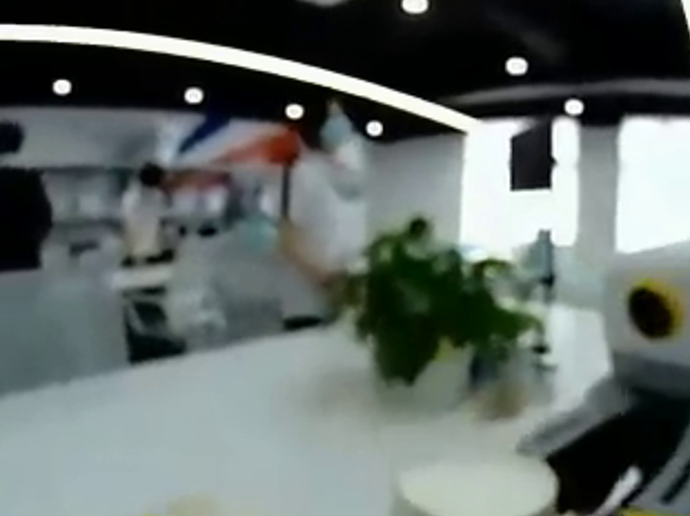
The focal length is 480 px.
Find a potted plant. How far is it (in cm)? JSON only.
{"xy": [432, 310], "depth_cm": 76.8}
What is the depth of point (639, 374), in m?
0.190
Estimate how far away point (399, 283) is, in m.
0.773
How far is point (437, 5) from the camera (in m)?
3.023
